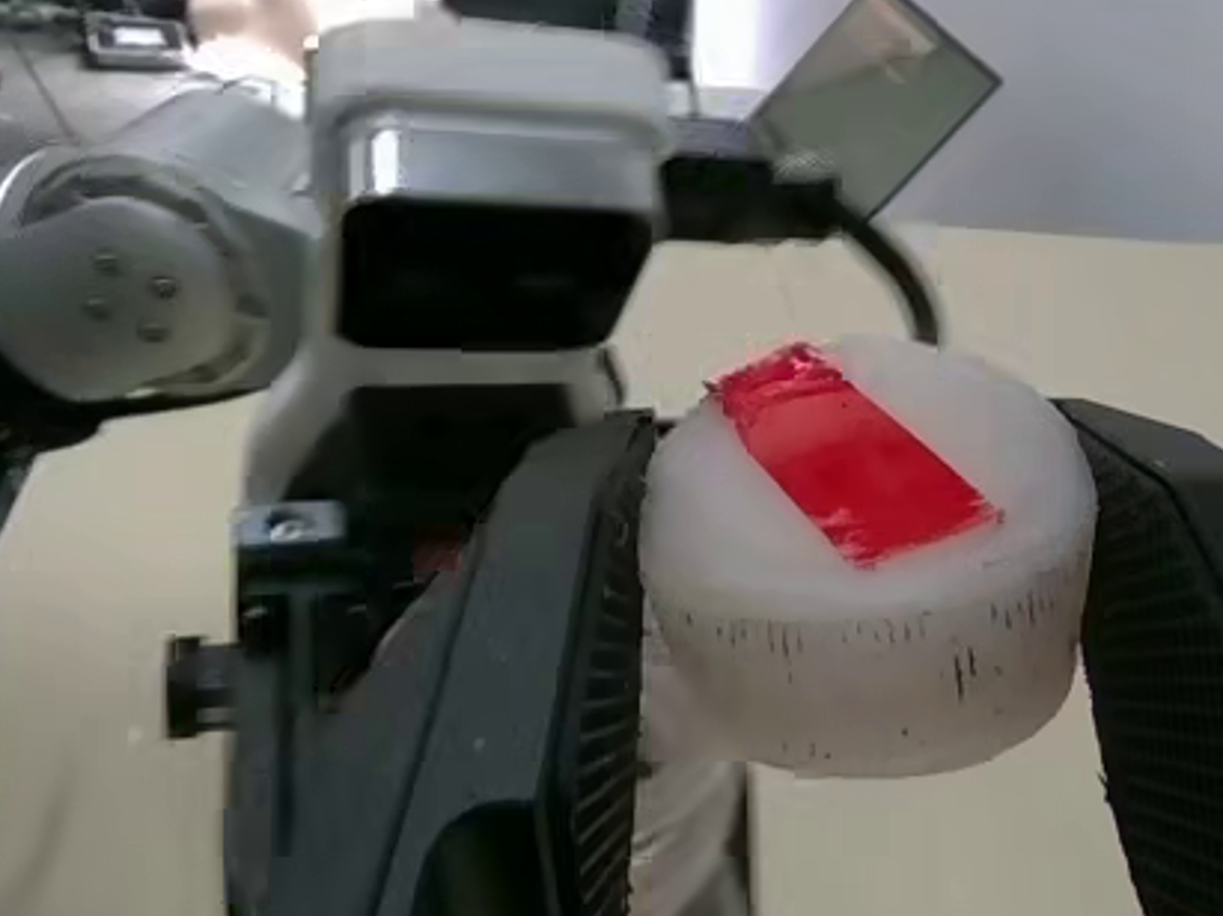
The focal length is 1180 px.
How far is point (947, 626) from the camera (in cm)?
8.1
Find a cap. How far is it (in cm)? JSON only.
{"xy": [867, 557], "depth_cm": 8.3}
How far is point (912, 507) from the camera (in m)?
0.086
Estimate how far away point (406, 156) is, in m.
0.144
